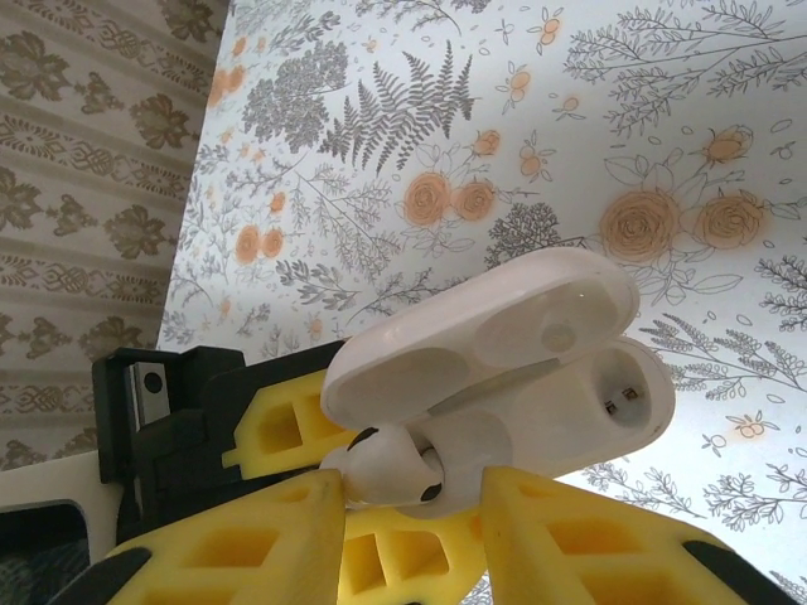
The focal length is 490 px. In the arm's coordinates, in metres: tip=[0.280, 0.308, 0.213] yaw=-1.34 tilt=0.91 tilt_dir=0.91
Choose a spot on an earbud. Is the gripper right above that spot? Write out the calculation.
Earbud: pixel (388, 469)
Where the gripper would land: (424, 487)
Error right in the image: about -0.004 m
Error up in the image: about 0.003 m
Image right, in the arm's axes = (cos(yaw), sin(yaw)) = (cos(-1.34), sin(-1.34)) = (0.229, -0.973)
Image up, in the arm's axes = (-sin(yaw), cos(yaw)) = (0.973, 0.229)
Move = error right * image right + error up * image up = -0.004 * (0.229, -0.973) + 0.003 * (0.973, 0.229) = (0.002, 0.005) m
Goal = tip + move = (0.280, 0.308) + (0.002, 0.005) = (0.282, 0.313) m
Length of the move = sqrt(0.002^2 + 0.005^2) = 0.005 m
Lined up (within 0.02 m)? 0.005 < 0.02, so yes
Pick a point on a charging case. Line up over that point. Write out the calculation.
Charging case: pixel (498, 334)
Where the gripper would land: (424, 487)
Error right in the image: about 0.018 m
Error up in the image: about 0.028 m
Image right, in the arm's axes = (cos(yaw), sin(yaw)) = (cos(-1.34), sin(-1.34)) = (0.229, -0.973)
Image up, in the arm's axes = (-sin(yaw), cos(yaw)) = (0.973, 0.229)
Move = error right * image right + error up * image up = 0.018 * (0.229, -0.973) + 0.028 * (0.973, 0.229) = (0.031, -0.011) m
Goal = tip + move = (0.280, 0.308) + (0.031, -0.011) = (0.311, 0.297) m
Length of the move = sqrt(0.031^2 + (-0.011)^2) = 0.033 m
Already lined up (within 0.02 m)? 0.033 >= 0.02, so no
